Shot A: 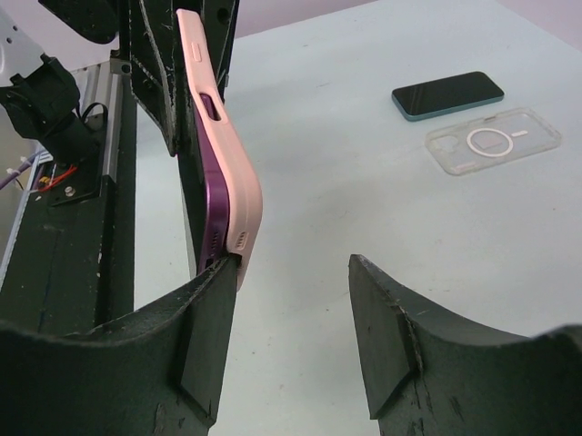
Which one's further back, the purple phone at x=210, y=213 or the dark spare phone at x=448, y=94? The dark spare phone.
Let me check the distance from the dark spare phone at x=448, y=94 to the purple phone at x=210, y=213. 0.500 metres.
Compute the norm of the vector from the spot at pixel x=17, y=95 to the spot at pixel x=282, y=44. 0.451 metres.
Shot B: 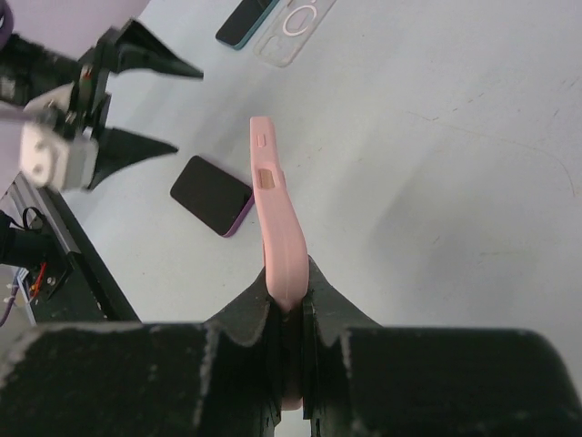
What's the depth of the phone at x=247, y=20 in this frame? 0.562 metres.
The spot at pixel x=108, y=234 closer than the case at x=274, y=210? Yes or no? No.
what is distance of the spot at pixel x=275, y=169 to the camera 0.142 metres.
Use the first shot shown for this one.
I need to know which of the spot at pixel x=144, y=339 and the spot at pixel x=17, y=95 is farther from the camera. The spot at pixel x=17, y=95.
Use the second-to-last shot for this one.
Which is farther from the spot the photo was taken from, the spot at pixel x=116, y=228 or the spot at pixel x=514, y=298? The spot at pixel x=116, y=228.
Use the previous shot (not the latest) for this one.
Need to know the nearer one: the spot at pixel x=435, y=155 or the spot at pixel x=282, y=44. The spot at pixel x=435, y=155.
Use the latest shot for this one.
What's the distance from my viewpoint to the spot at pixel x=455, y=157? 0.336 metres.
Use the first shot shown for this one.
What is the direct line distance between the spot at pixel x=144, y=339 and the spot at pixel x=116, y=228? 0.453 metres.
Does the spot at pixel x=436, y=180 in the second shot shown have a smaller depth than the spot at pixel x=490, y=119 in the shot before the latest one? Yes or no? Yes.
